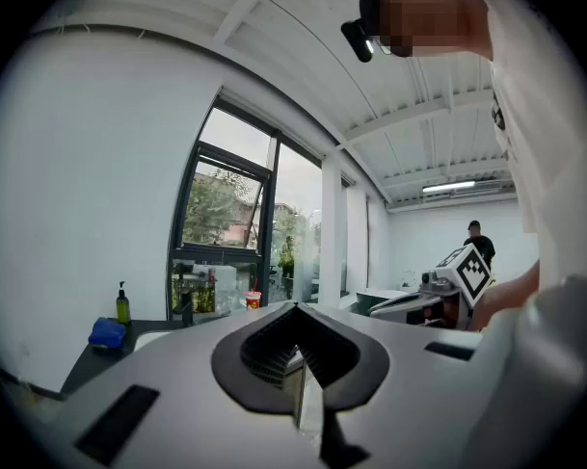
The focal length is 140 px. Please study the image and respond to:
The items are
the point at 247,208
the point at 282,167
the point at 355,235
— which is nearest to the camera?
the point at 247,208

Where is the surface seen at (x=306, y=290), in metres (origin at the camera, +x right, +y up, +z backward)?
(0.195, -0.815, -2.024)

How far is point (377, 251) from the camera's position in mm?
2919

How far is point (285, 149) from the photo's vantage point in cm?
176.5

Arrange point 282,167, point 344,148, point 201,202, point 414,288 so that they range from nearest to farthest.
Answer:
1. point 201,202
2. point 282,167
3. point 344,148
4. point 414,288

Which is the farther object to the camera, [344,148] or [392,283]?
[392,283]

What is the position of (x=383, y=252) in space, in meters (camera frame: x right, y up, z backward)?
(2.295, -0.469, -3.357)

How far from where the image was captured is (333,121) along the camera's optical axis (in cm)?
161.4

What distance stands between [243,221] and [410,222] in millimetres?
4424

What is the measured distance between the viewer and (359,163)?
225.9 cm

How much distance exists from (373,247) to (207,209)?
314.7cm

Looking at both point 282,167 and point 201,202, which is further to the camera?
point 282,167

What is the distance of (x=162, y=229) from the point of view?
0.66 meters

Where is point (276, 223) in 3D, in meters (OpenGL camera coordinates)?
(-0.200, 0.123, -1.660)

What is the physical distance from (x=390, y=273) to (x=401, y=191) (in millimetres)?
2362

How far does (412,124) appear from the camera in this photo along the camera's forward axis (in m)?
1.41

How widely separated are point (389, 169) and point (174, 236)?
3.69 metres

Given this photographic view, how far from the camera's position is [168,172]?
0.71 meters

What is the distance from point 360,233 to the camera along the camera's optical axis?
253.7cm

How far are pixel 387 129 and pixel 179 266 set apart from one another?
2.76 m

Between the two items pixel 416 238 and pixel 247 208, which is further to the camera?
pixel 416 238

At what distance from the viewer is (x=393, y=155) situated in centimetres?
216.8

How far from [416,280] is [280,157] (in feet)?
14.47
